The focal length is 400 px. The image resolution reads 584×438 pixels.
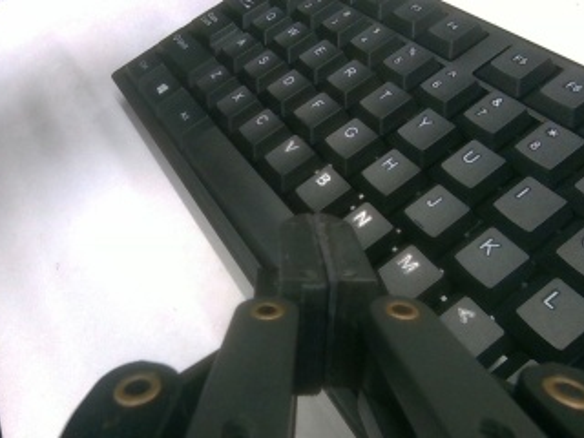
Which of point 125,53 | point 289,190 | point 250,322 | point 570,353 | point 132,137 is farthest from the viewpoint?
point 125,53

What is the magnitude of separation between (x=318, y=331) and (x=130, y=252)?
10.3 centimetres

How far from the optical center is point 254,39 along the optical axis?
17.3 cm

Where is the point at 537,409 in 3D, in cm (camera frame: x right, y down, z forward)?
(3.1, 2.5, 5.2)

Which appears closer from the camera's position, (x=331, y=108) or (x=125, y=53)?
(x=331, y=108)

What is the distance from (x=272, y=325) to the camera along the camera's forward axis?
0.064 meters

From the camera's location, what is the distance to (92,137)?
0.192 m

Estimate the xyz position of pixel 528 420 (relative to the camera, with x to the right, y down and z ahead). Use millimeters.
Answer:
(27, 23, 47)

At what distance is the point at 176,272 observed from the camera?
0.144 metres

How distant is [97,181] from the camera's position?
0.176 meters

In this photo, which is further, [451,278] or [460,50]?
[460,50]

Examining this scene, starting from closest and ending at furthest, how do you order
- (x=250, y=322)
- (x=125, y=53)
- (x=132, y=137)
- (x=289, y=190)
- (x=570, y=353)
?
(x=250, y=322) < (x=570, y=353) < (x=289, y=190) < (x=132, y=137) < (x=125, y=53)

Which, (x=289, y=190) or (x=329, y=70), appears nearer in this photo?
(x=289, y=190)

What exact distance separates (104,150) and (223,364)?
0.162 metres

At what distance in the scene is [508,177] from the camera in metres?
0.117

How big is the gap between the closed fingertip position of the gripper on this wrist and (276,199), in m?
0.023

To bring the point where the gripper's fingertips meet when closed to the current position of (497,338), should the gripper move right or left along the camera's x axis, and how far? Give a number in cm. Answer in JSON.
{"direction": "right", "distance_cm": 4.3}

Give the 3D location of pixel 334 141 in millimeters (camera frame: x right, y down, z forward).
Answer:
(14, -26, 134)

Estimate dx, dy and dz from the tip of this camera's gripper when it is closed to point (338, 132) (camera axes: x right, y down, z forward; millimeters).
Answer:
(11, -36, 23)

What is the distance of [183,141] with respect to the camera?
6.04 inches

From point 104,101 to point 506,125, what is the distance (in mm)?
187

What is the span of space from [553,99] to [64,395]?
0.182 m

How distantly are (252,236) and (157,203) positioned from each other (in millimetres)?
58

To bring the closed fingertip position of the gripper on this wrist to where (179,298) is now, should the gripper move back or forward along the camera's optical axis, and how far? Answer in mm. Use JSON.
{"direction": "forward", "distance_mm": 26}

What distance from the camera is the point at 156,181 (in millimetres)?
169

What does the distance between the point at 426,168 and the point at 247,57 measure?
9.3 cm

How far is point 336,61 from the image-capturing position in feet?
0.509
